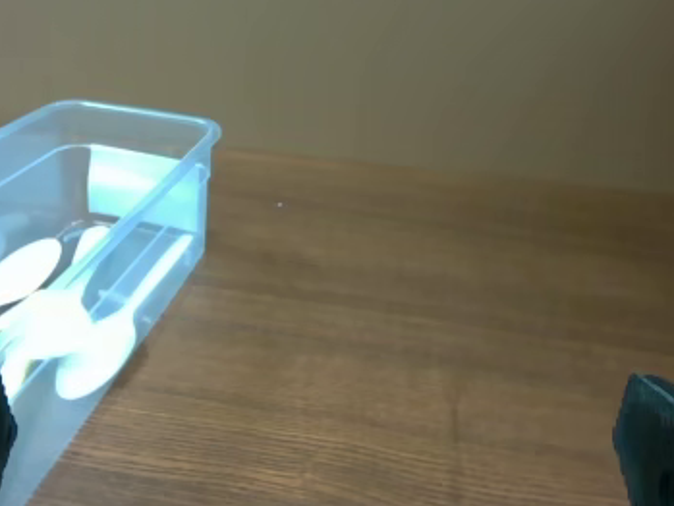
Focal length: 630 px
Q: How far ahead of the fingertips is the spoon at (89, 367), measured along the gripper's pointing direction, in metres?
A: 0.186
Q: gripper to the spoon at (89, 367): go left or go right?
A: left
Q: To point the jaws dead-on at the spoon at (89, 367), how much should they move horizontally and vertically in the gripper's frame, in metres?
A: 0.120 to the left, then 0.162 down
